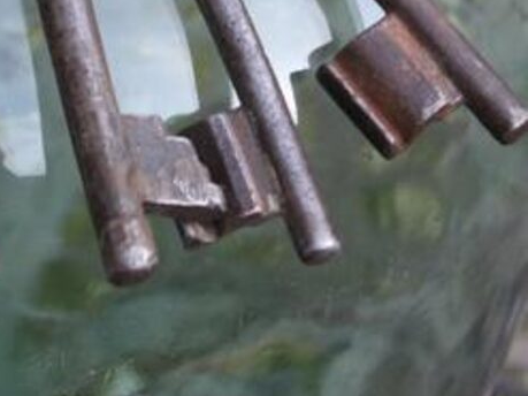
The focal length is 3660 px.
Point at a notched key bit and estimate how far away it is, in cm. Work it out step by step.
Position in the image: (389, 85)
Edge pixels: (346, 45), (429, 123)
Size in pixels = sqrt((429 - 346)**2 + (123 - 45)**2) = 114 px
Real size ~ 1.8 cm
Distance from the camera = focal length * real size / size in pixels = 3660 * 1.8 / 114 = 57.8 cm
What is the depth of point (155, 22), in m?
0.61
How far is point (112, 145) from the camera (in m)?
0.54
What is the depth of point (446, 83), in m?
0.57
